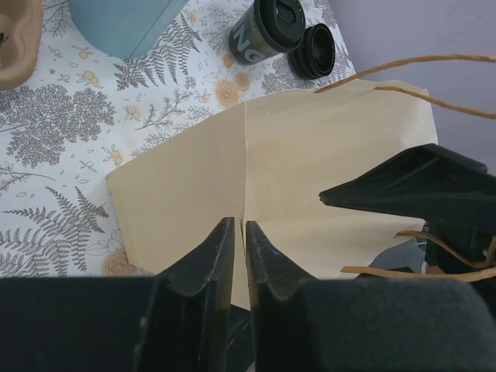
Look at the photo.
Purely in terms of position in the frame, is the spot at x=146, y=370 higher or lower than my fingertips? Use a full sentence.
In the frame, the spot at x=146, y=370 appears lower than the fingertips.
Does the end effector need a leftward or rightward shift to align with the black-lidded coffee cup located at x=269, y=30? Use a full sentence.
For alignment with the black-lidded coffee cup located at x=269, y=30, the direction of travel is right.
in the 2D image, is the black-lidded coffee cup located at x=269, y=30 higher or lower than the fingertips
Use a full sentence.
In the 2D image, the black-lidded coffee cup located at x=269, y=30 appears higher than the fingertips.
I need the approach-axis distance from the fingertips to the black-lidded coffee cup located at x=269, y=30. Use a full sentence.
Ignoring sideways offset, the black-lidded coffee cup located at x=269, y=30 is ahead of the fingertips along the gripper's axis by 13.3 inches.
